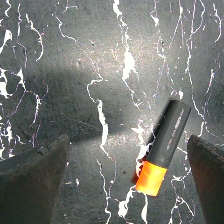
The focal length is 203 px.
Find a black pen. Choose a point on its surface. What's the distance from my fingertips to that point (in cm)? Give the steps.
Where the fingertips would meet: at (127, 138), depth: about 14.9 cm
Black pen: at (170, 135), depth: about 21.6 cm
Forward = object depth - fingertip depth = 21.6 - 14.9 = 6.7 cm
Right of the fingertips: about 4.5 cm
Down from the fingertips: about 0.5 cm
Total distance = sqrt(forward^2 + right^2 + down^2) = sqrt(6.7^2 + 4.5^2 + 0.5^2) = 8.1 cm
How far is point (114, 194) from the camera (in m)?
0.227
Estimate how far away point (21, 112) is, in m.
0.187
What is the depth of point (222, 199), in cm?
9.2
